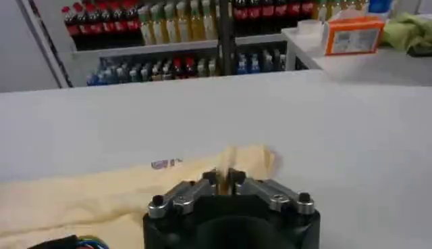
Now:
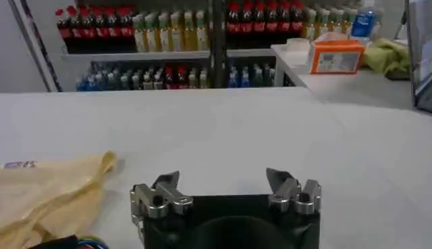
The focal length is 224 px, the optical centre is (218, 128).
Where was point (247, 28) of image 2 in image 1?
[255, 13]
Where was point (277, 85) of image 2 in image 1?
[289, 69]
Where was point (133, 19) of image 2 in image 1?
[139, 11]
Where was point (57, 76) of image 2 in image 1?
[68, 74]
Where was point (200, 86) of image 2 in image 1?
[208, 76]
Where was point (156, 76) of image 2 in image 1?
[164, 69]
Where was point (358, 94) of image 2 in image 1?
[379, 73]
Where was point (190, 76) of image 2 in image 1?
[199, 67]
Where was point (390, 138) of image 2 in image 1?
[418, 117]
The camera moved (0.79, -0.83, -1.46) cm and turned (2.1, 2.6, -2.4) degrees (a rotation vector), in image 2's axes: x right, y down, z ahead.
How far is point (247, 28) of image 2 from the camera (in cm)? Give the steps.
Same point in image 1: (255, 13)
Lens distortion: small
Without the rotation = (255, 13) rotated by (-2.1, -2.6, 2.4) degrees = (249, 25)
Disparity in y = 25 - 28 = -3 px, too small to triangulate
Depth by eye: about 125.5 cm
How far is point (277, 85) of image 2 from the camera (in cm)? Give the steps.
Same point in image 1: (289, 69)
Lens distortion: small
Without the rotation = (289, 69) rotated by (-2.1, -2.6, 2.4) degrees = (280, 81)
Disparity in y = 81 - 85 = -4 px, too small to triangulate
Depth by eye: about 118.2 cm
